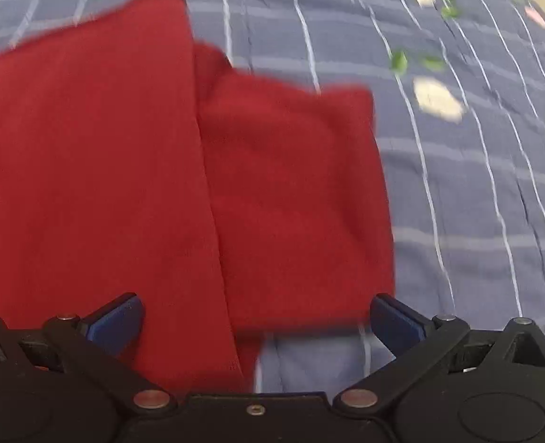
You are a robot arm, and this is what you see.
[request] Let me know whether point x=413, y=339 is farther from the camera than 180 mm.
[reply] no
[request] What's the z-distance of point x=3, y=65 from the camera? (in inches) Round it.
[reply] ~8 in
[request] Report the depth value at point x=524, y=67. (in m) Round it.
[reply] ~0.32 m
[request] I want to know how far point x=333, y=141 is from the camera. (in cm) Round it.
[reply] ~20 cm
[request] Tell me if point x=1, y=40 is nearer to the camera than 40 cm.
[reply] yes
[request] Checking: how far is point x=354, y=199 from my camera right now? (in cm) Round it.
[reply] ~19 cm
